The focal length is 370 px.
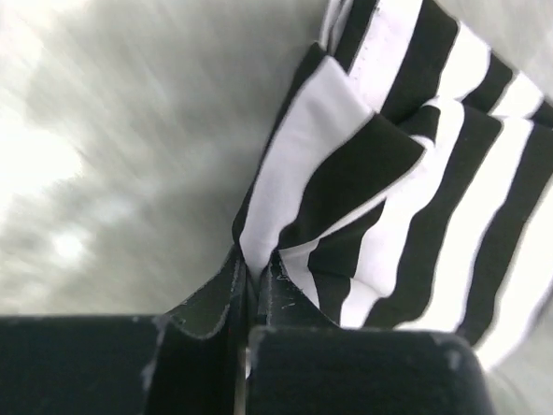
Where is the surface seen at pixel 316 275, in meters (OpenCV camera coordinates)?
(0.017, 0.029, 0.158)

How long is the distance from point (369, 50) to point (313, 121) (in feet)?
0.121

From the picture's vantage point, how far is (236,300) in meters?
0.090

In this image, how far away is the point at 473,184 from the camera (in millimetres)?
172

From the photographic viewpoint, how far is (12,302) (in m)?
0.137

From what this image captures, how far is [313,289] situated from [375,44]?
0.099 metres

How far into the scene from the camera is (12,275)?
0.436ft

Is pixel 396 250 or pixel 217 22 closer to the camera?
pixel 217 22

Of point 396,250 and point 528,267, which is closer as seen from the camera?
point 396,250

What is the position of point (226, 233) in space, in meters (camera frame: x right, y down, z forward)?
(-0.021, 0.011, 0.155)

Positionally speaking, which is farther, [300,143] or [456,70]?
[456,70]

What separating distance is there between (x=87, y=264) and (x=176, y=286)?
36 mm

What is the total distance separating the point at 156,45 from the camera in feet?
0.385

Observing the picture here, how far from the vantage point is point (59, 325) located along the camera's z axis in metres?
0.033

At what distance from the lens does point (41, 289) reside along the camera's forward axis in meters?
0.139

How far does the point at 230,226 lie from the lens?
0.154 meters

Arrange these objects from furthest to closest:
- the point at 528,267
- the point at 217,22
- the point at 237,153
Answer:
the point at 528,267 → the point at 237,153 → the point at 217,22

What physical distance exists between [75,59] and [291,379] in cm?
12.0

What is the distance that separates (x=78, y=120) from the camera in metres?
0.119

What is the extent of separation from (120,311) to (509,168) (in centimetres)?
19.1

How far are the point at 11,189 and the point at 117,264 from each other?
0.149 feet

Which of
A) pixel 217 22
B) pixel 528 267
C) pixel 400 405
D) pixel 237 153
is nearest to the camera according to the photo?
pixel 400 405

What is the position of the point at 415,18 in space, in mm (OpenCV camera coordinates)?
(51, -70, 135)
